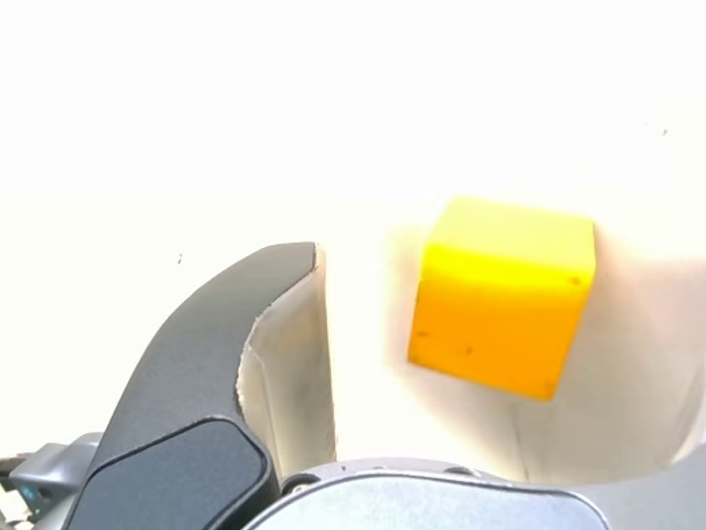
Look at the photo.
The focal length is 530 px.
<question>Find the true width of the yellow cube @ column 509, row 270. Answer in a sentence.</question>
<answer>The estimated width of the yellow cube @ column 509, row 270 is 3.9 cm.</answer>
